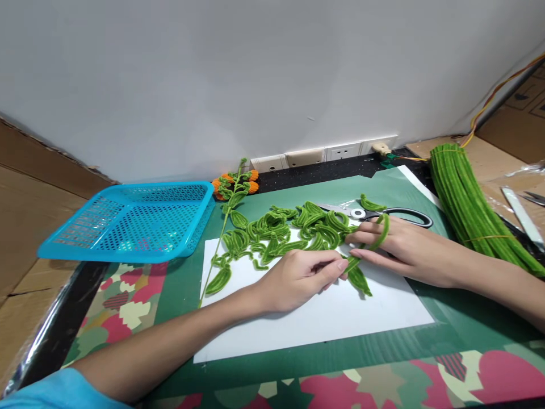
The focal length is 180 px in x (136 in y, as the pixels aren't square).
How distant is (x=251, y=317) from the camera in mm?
213

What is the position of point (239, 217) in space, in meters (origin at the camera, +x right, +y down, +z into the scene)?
(-0.064, 0.034, 0.366)

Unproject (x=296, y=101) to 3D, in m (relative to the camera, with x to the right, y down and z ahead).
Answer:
(0.044, -0.253, 0.332)

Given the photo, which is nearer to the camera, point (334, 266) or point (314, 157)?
point (334, 266)

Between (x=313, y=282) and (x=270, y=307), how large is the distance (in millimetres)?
61

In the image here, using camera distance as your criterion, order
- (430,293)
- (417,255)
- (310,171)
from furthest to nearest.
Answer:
(310,171)
(430,293)
(417,255)

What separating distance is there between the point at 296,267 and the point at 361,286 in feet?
0.34

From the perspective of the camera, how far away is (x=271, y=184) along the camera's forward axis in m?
0.43

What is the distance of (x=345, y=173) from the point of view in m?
0.41

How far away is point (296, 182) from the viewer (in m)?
0.41

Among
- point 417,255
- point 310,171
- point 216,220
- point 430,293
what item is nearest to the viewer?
point 417,255

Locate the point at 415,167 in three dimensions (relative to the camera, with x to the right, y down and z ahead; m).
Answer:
(0.313, -0.108, 0.377)

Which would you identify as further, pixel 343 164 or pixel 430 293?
pixel 343 164

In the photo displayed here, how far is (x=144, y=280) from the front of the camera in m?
0.32

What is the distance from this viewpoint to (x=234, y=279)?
0.29 m

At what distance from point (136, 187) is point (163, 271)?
265mm

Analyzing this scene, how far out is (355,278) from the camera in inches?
9.94

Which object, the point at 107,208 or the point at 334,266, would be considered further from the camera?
the point at 107,208

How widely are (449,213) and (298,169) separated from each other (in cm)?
31.2

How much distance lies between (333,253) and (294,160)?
306 millimetres

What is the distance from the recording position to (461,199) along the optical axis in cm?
26.6

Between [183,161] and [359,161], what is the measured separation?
1.343 ft

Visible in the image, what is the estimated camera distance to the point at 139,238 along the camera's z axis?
0.39 metres
